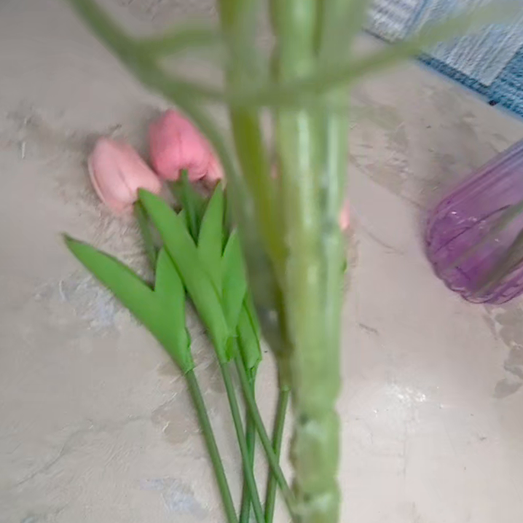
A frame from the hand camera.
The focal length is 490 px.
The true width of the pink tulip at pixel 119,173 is thirty-four millimetres.
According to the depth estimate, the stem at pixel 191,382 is two hundred ninety-four millimetres from the camera.
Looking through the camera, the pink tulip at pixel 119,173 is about two hundred ninety-eight millimetres away.
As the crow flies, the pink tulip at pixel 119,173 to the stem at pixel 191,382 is one hundred twenty-seven millimetres.
